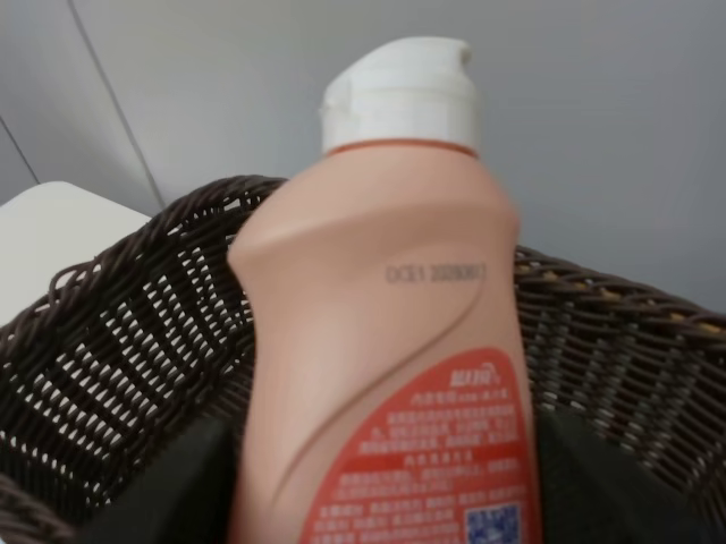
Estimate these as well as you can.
What's the camera's distance to the point at (94,125) in mm? 563
How far away does the point at (90,465) sit from the point where this was shot in mm? 323
how far between the point at (90,465) and the point at (653,253)
In mm, please. 312
Is the point at (591,262) in excess of 580 millimetres from the lens? Yes or no? No
Would you say the point at (127,388) lies more than 240 millimetres from where the camera is? Yes or no? Yes
Find the distance between the point at (94,125) and the point at (591,262). In mm, please. 404
is the camera less than 200 millimetres away from the point at (585,371)
Yes or no? No
